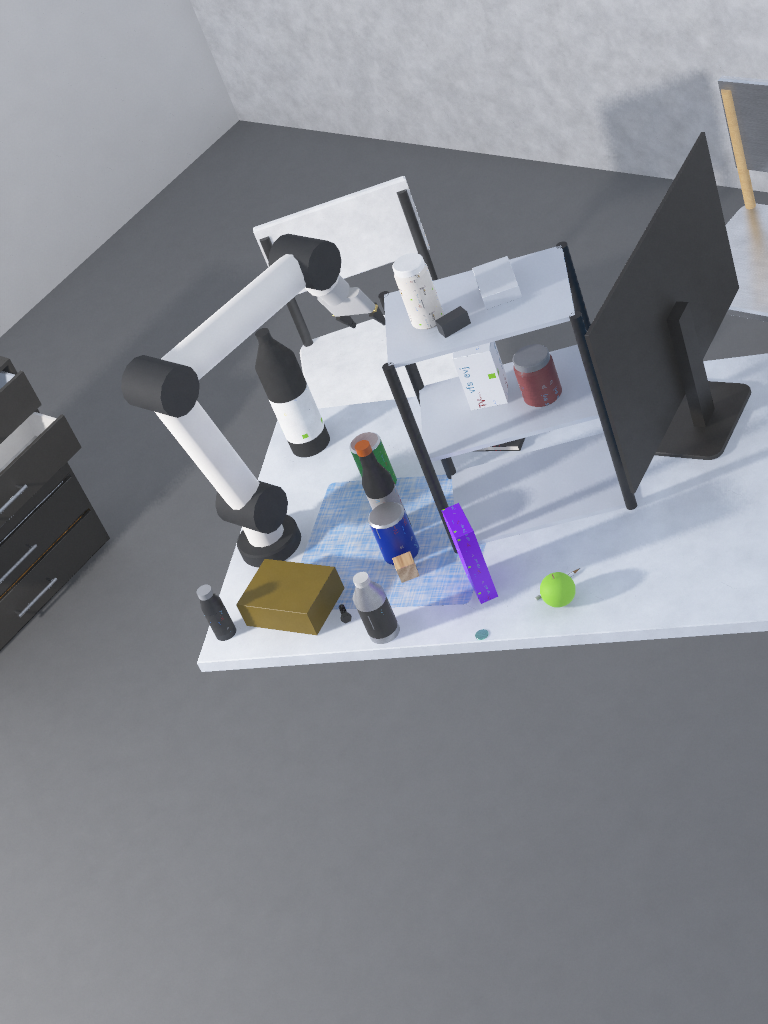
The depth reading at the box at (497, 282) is 10.8 feet.
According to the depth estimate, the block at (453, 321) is 10.7 feet from the camera.
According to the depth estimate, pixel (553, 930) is 12.9 feet from the camera.
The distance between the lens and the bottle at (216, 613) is 11.6 feet.
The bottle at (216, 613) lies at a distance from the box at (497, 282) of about 2.8 feet.
